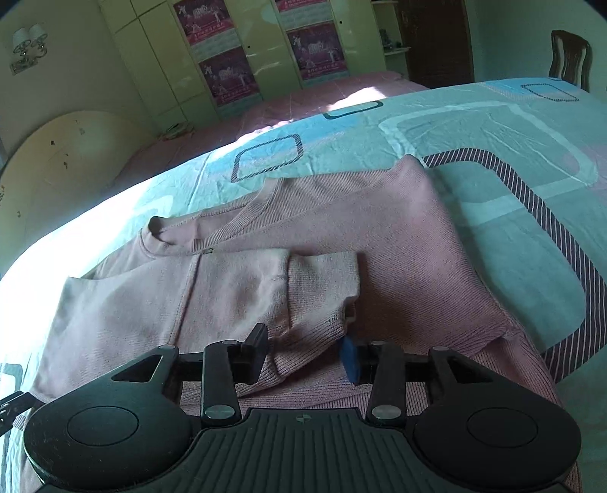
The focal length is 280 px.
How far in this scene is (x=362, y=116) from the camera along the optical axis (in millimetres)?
406

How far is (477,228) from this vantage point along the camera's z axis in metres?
0.200

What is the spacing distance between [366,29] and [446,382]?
102.35 inches

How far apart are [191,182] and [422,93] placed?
1.455 feet

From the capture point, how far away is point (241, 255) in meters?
0.253

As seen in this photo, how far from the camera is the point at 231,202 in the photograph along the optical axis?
1.082ft

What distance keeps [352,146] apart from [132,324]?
32.3 centimetres

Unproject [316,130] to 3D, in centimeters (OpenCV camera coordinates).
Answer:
(2.0, -20.9, 41.6)

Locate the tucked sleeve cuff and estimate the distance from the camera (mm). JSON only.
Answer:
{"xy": [322, 288], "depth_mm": 197}

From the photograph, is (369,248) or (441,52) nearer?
(369,248)

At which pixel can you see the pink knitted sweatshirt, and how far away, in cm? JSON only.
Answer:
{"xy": [399, 242], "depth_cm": 21.0}

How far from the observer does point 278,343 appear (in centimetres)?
14.8

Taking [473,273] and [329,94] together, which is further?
[329,94]

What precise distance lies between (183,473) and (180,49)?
2634 mm

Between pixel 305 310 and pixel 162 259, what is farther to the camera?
pixel 162 259

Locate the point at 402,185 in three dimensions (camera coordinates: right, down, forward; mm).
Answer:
(91, -71, 244)

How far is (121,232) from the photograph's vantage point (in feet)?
1.306

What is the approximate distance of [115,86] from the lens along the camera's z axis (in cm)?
154.8

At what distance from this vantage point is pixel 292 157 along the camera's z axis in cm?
36.9
